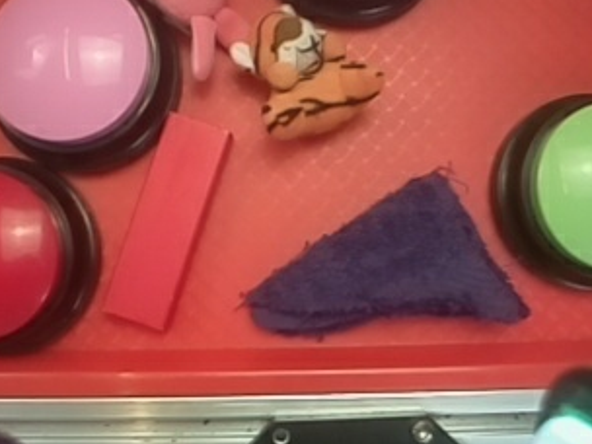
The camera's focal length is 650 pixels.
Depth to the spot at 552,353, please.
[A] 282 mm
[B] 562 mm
[A]
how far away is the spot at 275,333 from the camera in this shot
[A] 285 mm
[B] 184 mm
[A]
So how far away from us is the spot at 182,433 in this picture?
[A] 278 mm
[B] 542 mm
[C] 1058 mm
[A]
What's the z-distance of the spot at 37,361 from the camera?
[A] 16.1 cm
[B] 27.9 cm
[B]
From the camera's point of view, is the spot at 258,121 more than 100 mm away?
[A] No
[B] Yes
[B]
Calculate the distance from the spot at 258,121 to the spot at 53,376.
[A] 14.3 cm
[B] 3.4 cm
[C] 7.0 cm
[A]
